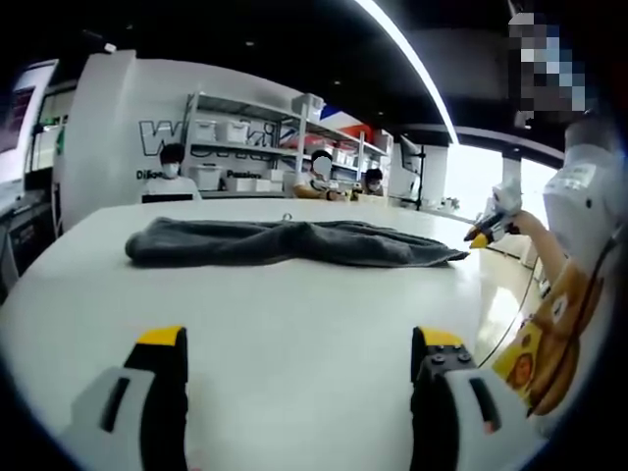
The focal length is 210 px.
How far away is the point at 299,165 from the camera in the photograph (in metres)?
2.823

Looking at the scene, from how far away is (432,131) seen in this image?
16.149 ft

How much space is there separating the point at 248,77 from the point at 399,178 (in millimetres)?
4572

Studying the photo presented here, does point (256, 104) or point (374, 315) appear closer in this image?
point (374, 315)

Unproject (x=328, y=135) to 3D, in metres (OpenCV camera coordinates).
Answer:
(0.385, -1.881, 3.580)

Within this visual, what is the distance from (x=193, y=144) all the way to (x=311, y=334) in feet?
7.772

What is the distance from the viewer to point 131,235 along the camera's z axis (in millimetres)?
351

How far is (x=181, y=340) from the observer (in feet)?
0.277

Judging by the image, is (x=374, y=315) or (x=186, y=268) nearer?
(x=374, y=315)

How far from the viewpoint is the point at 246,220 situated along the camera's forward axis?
59.6cm

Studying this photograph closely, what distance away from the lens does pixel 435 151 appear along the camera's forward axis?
17.074ft

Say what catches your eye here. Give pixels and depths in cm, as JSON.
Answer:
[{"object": "round white table", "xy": [294, 324], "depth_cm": 18.4}, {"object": "grey plush towel", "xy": [285, 241], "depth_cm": 35.0}]

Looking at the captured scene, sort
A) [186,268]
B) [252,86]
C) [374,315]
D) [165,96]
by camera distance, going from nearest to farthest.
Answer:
[374,315] < [186,268] < [165,96] < [252,86]

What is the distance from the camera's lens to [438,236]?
68.4 centimetres

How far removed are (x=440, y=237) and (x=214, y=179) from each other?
7.108 ft

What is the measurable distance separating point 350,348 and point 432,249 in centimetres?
36.2

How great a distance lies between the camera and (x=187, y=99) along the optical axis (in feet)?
6.219

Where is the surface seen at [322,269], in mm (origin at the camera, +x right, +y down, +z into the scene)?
(23, 53, 321)
